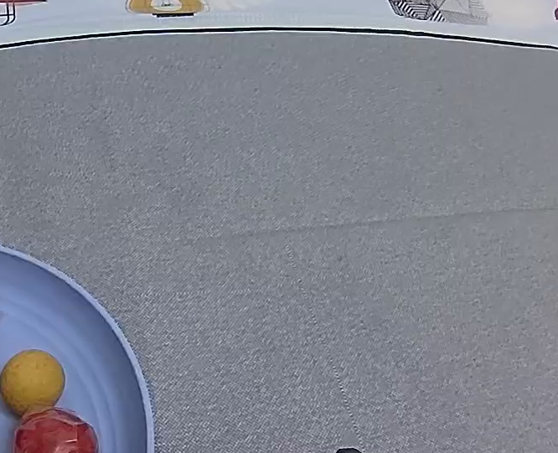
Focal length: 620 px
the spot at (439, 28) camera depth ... 21.8 inches
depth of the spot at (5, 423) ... 8.8 inches
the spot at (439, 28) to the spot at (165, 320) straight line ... 16.3 inches
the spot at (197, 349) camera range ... 10.7 inches
